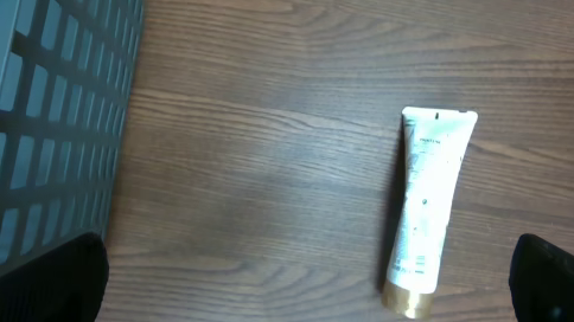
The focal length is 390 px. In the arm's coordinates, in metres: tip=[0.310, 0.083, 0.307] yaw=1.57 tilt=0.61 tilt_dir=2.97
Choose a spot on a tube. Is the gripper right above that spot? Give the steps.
Tube: at (437, 128)
Spot straight below the gripper: (268, 193)
Error right in the image: about 0.172 m
Error up in the image: about 0.068 m
Image right, in the arm's axes = (cos(yaw), sin(yaw)) = (cos(1.57), sin(1.57)) = (0.001, 1.000)
Image up, in the arm's axes = (-sin(yaw), cos(yaw)) = (-1.000, 0.001)
Move = error right * image right + error up * image up = 0.172 * (0.001, 1.000) + 0.068 * (-1.000, 0.001) = (-0.068, 0.172) m
Target = tip + move = (0.310, 0.083) + (-0.068, 0.172) = (0.242, 0.255) m
Distance to move = sqrt((-0.068)^2 + 0.172^2) = 0.185 m
Lined up (within 0.02 m)? 0.185 >= 0.02, so no
